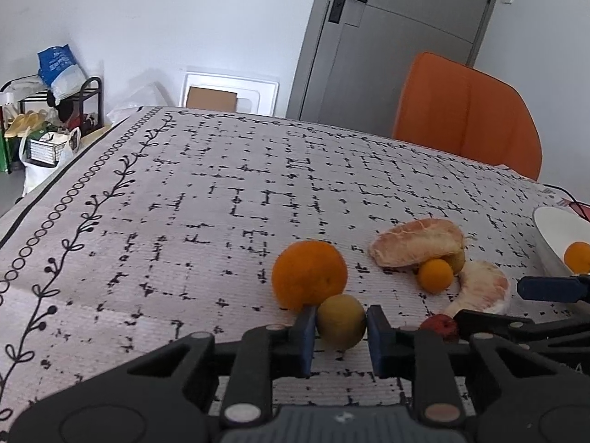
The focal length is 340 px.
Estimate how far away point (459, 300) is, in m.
0.219
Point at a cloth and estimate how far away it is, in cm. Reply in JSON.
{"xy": [157, 239], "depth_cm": 19.7}
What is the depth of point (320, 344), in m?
0.175
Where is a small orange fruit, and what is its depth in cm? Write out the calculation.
Pixel: (309, 272)
Endpoints: (272, 284), (345, 262)
Size in pixels = √((345 - 272)² + (284 - 262)²) = 76 px
True size ≈ 4.1 cm
Distance = focal length × true size / size in pixels = 340 × 4.1 / 76 = 18.3 cm
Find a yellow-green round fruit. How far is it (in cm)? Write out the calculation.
Pixel: (340, 316)
Endpoints: (341, 294), (341, 350)
Size in pixels = 350 - 294 = 56 px
True size ≈ 2.5 cm
Distance = focal length × true size / size in pixels = 340 × 2.5 / 56 = 15.2 cm
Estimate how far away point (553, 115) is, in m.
1.078
